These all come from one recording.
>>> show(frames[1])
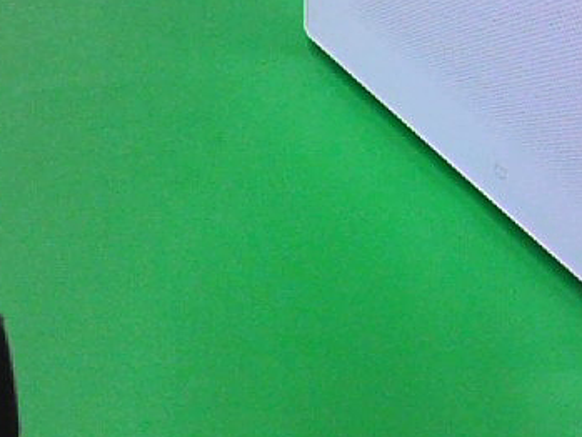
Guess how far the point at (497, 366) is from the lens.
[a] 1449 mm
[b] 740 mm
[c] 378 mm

c

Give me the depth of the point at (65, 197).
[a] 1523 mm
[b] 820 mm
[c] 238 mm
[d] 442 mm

d

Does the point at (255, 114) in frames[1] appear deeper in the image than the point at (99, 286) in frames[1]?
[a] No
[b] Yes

b

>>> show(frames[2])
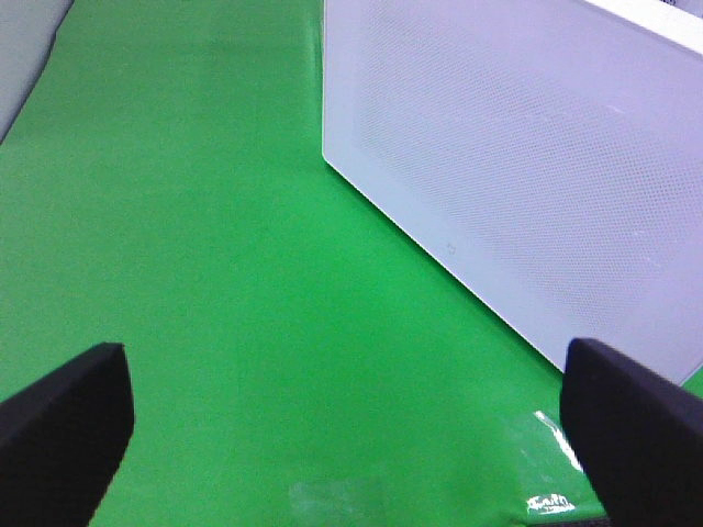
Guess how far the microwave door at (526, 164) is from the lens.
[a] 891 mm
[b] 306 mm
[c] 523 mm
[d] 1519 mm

b

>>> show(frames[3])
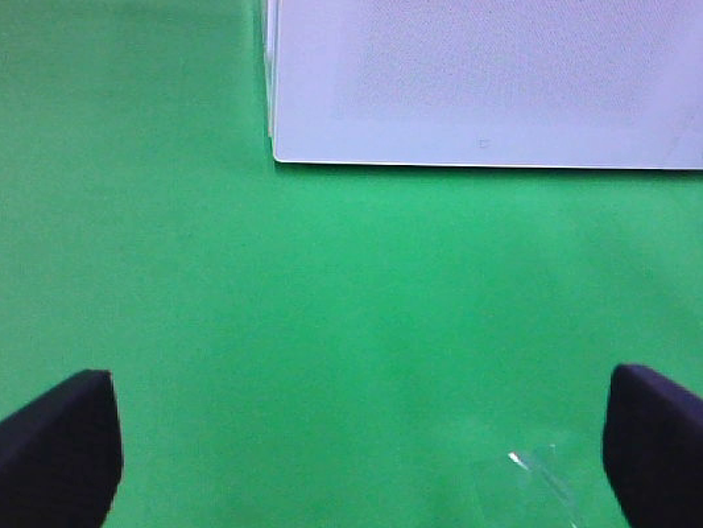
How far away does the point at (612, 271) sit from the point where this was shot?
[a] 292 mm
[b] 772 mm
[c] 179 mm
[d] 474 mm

d

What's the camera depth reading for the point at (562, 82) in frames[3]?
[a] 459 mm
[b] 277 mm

a

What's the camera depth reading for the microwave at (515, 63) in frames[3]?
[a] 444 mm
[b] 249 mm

a

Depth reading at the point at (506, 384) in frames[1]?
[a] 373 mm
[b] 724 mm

a

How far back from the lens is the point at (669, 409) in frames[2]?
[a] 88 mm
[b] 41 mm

a

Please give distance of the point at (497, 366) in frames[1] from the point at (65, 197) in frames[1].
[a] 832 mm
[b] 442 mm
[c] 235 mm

c

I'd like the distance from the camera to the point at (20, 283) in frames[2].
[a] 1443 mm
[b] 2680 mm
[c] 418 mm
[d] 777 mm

c

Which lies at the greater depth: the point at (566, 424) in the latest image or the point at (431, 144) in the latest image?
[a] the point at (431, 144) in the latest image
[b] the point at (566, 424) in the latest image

a

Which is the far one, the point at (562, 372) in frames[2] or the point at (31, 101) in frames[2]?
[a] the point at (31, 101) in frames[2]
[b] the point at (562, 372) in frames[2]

a

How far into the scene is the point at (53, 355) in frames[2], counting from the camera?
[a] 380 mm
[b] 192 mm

a

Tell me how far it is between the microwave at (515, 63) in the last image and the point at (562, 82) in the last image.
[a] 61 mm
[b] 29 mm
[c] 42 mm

c

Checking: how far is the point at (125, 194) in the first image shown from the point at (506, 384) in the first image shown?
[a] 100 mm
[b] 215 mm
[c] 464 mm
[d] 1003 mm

b

